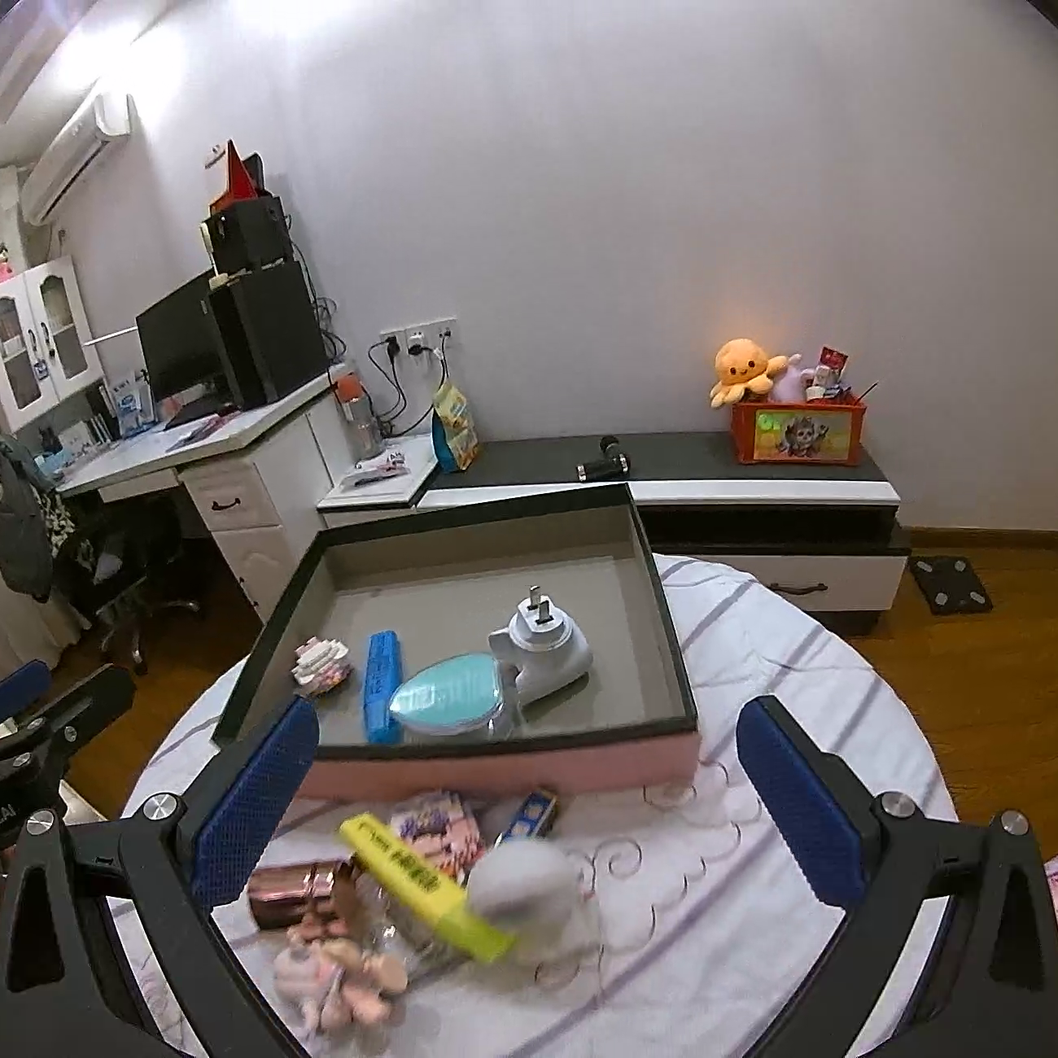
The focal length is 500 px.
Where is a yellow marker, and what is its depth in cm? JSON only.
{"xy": [425, 884], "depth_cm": 19.2}
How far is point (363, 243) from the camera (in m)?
1.192
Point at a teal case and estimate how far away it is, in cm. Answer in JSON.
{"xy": [445, 692], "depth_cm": 28.4}
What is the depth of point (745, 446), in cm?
111.6
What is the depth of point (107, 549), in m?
1.393
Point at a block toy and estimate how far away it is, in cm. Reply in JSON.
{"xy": [323, 664], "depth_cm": 33.3}
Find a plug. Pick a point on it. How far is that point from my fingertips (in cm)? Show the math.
Where the fingertips would meet: pixel (528, 696), depth ≈ 12.9 cm
Plug: pixel (547, 648), depth ≈ 29.2 cm
Ahead = object depth - fingertip depth = 29.2 - 12.9 = 16.3 cm
Right of the fingertips ≈ 1.2 cm
Down from the fingertips ≈ 1.6 cm
Straight-line distance = sqrt(ahead^2 + right^2 + down^2) = sqrt(16.3^2 + 1.2^2 + 1.6^2) = 16.4 cm
